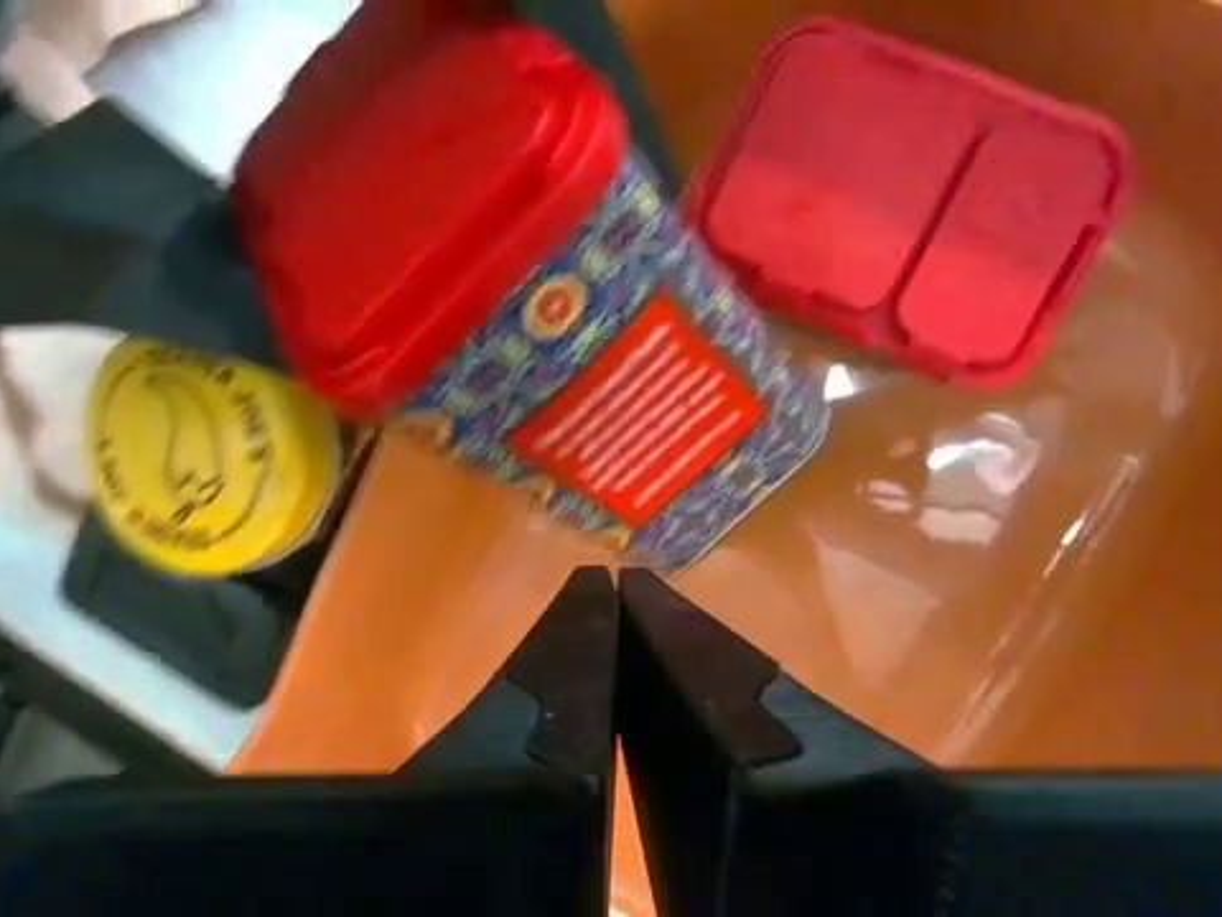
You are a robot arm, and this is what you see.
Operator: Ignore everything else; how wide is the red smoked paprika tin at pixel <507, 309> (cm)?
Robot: 4cm
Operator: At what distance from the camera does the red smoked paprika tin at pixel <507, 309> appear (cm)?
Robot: 10cm
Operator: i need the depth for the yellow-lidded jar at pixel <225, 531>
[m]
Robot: 0.17m
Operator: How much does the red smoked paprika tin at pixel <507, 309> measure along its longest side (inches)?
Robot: 3in
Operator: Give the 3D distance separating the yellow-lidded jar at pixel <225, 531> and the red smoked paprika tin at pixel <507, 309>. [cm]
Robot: 10cm
